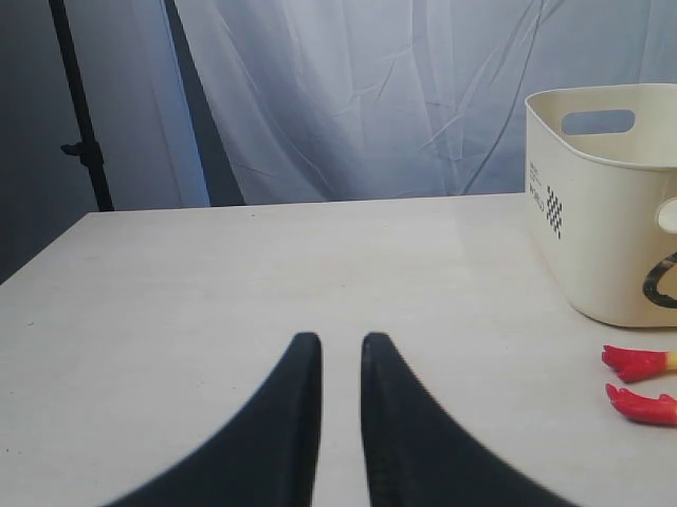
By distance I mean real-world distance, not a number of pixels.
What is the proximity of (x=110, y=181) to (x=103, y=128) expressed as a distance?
0.094 meters

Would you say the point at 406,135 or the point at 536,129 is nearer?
the point at 536,129

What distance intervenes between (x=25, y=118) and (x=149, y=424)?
30.45 inches

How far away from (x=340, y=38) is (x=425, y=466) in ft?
2.481

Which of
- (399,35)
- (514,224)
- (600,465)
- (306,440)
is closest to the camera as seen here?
(306,440)

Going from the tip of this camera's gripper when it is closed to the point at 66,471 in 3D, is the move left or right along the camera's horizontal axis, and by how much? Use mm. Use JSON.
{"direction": "left", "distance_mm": 178}

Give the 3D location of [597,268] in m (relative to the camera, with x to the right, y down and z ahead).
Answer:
(0.198, 0.030, 0.401)

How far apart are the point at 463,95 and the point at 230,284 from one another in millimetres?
450

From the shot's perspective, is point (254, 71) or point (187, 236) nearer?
point (187, 236)

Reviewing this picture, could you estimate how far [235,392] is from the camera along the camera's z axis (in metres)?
0.395

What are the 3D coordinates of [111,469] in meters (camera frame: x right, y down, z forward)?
(-0.146, 0.156, 0.341)

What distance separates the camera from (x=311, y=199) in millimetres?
939

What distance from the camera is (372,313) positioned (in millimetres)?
468

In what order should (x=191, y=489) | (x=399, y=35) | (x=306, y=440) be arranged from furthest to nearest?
(x=399, y=35) > (x=306, y=440) > (x=191, y=489)

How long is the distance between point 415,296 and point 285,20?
48.9 cm

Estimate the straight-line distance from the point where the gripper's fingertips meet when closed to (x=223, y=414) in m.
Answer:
0.287

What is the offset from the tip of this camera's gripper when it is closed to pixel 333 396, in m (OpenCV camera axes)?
(-0.004, 0.090, 0.262)

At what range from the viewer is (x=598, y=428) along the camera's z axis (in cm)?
33.7

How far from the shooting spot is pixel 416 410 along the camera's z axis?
83mm

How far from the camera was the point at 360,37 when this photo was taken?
75.0 centimetres

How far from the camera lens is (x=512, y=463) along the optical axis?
320 millimetres

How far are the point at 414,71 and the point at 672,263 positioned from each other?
47.8 centimetres

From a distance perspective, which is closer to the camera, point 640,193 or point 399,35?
point 640,193

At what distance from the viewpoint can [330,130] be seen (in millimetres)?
847

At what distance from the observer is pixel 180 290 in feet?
1.744

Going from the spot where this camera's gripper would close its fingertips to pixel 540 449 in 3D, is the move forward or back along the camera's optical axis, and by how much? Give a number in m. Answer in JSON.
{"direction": "forward", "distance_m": 0.207}

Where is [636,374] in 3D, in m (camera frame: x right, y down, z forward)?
(0.211, 0.102, 0.371)
